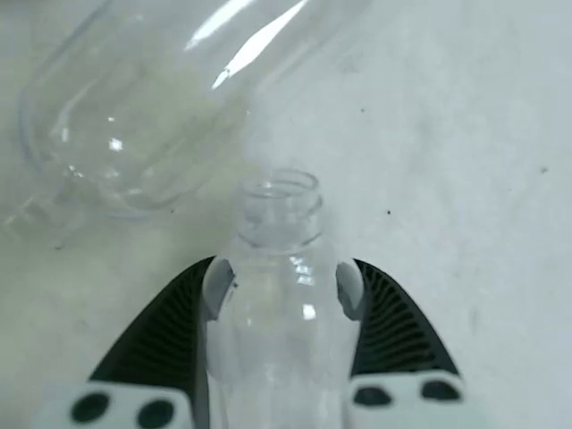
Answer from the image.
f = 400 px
The z-distance from the camera to the open bottle at (279, 313) is thirteen centimetres.
The vector from the open bottle at (279, 313) to pixel (138, 17) has a length of ten centimetres.
Out of pixel (553, 37) and pixel (456, 403), closest to the camera is pixel (456, 403).
Looking through the camera, pixel (329, 212) is about thirteen centimetres away.
The distance between the lens and pixel (39, 146) is twelve centimetres.
The actual distance between pixel (456, 403) and pixel (329, 212) is close to seven centimetres.
The camera's distance to pixel (138, 17) comes out to eleven centimetres.
The camera's distance to pixel (13, 242) comes out to thirteen centimetres.
